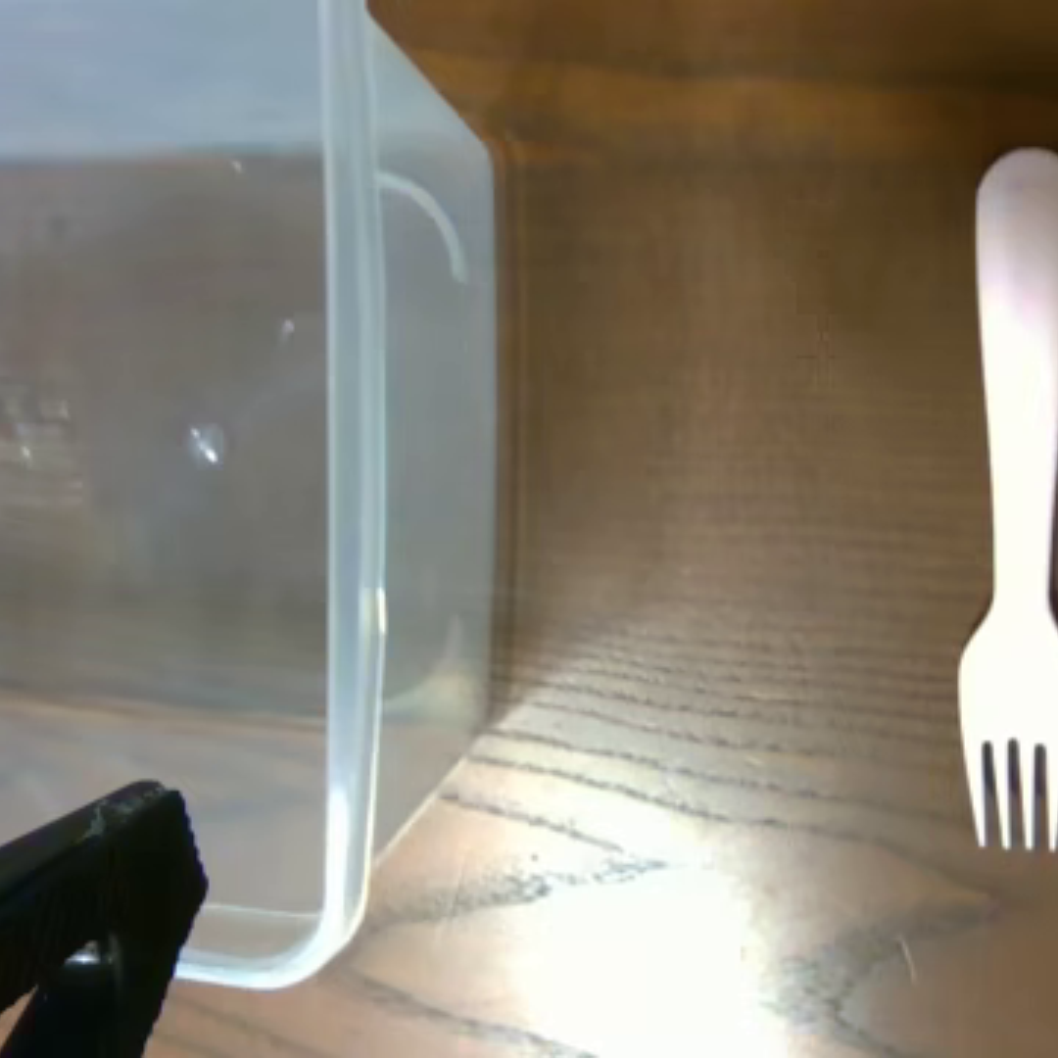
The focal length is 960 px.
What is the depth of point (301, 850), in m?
0.276
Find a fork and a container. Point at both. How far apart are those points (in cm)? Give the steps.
Fork: at (1015, 659), depth: about 22.6 cm
Container: at (101, 248), depth: about 27.1 cm
Offset across the image: about 26.7 cm
Depth offset = 27.1 - 22.6 = 4.5 cm
Total distance = sqrt(offset across the image^2 + depth offset^2) = sqrt(26.7^2 + 4.5^2) = 27.1 cm
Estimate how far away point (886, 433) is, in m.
0.232
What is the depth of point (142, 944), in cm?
8.7
